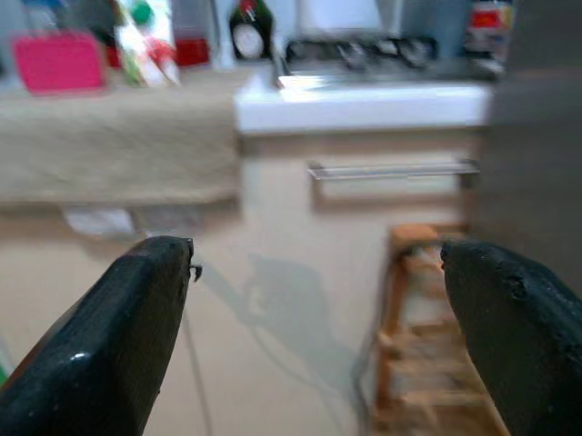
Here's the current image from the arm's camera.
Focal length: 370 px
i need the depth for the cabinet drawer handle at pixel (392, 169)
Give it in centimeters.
around 43.5 cm

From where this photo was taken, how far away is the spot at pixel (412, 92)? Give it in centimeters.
around 41.2 cm

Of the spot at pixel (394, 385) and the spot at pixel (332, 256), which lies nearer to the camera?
the spot at pixel (332, 256)

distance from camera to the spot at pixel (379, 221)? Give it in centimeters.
around 47.3 cm

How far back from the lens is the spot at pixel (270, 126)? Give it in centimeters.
around 39.8 cm

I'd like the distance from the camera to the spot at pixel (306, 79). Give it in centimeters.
around 43.4 cm

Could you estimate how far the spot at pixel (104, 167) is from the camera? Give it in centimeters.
around 39.7 cm

